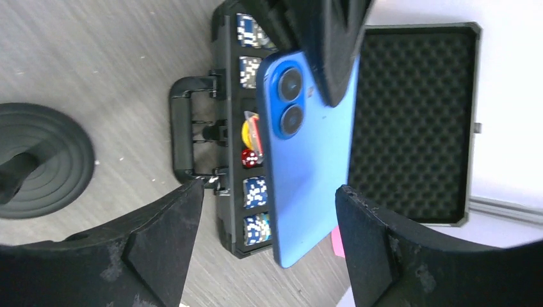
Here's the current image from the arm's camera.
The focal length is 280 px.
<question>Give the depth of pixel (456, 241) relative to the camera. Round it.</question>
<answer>7 centimeters or so.</answer>
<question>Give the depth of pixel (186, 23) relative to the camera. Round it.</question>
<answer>35 centimeters or so.</answer>
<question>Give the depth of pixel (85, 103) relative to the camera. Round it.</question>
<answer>30 centimeters or so.</answer>
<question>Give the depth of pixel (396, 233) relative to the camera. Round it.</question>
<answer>8 centimeters or so.</answer>
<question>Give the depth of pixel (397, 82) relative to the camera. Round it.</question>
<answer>47 centimeters or so.</answer>
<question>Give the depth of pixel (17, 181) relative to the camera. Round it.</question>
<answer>16 centimeters or so.</answer>
